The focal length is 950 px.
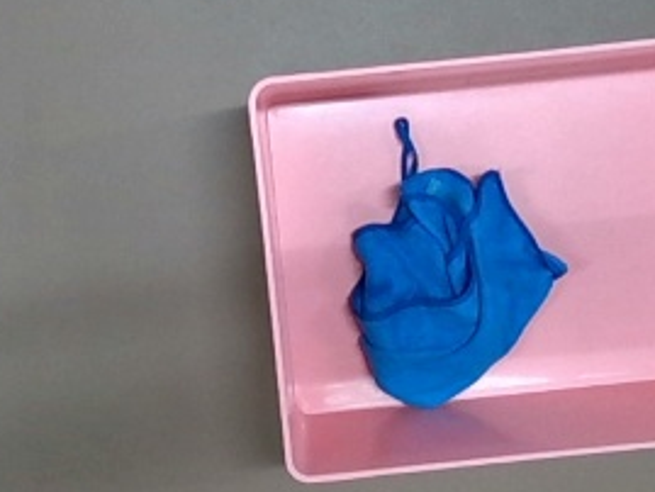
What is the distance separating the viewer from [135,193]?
2.080ft

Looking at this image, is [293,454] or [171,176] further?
[171,176]

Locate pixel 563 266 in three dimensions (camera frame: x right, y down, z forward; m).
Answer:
(0.155, 0.014, 0.640)

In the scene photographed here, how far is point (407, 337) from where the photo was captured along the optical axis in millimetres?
629

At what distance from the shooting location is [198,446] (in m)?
0.662

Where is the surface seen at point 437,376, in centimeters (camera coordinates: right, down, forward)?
(7.2, 8.7, 63.9)

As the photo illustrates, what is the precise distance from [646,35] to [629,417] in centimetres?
25.2

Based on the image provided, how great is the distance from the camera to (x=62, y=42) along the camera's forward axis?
617mm

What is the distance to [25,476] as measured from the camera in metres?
0.655

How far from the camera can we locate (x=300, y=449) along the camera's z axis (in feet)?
1.946

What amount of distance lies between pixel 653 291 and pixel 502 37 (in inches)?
8.00

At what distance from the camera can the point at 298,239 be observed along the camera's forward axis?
0.647 metres

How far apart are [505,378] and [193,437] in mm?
222

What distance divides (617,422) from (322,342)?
0.646 feet

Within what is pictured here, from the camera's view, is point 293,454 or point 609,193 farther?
point 609,193

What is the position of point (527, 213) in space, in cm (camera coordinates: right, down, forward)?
(13.4, -2.2, 65.6)

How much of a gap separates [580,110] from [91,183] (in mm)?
334

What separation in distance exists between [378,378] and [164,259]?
0.166 metres

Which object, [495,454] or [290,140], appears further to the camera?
[290,140]

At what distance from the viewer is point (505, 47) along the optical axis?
2.099 ft

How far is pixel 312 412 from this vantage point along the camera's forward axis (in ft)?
2.172
